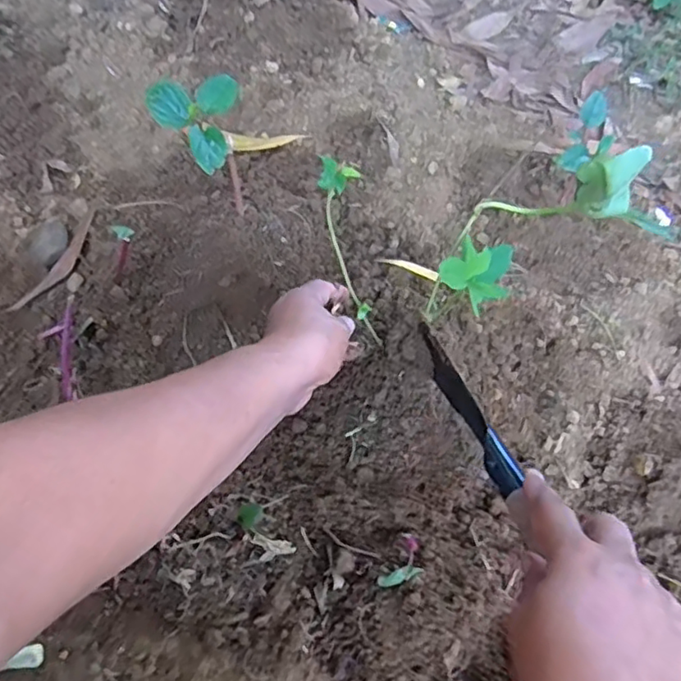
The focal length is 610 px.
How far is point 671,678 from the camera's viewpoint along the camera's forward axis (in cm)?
25.0

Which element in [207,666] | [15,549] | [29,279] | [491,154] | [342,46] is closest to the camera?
[15,549]

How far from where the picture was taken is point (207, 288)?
1.860 ft

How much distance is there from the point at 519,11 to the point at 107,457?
2.765ft

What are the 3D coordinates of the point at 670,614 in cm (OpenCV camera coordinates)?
(14.8, 12.3, 27.5)

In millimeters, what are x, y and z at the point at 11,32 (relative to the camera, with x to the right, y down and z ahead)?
(-408, -381, 759)

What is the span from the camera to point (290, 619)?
49.8cm

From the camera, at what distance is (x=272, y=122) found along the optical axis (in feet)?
2.328

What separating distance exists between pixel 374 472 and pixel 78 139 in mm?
499

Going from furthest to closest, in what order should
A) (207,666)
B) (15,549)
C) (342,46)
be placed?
(342,46) → (207,666) → (15,549)

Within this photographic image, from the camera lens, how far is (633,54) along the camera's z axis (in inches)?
31.27

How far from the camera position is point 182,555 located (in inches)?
18.74

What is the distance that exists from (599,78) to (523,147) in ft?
0.605

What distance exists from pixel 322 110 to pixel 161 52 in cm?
21.9

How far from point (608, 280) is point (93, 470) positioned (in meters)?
0.555

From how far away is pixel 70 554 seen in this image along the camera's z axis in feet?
0.802

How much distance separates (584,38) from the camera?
81.4 centimetres

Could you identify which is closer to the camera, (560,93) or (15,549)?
(15,549)

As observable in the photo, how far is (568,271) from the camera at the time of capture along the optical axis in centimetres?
63.9

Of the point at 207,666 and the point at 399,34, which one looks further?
the point at 399,34

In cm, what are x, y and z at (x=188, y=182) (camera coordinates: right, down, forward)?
(-16.4, -17.1, 66.2)

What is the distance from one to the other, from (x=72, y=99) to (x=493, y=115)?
50.3 centimetres

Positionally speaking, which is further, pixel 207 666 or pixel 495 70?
pixel 495 70
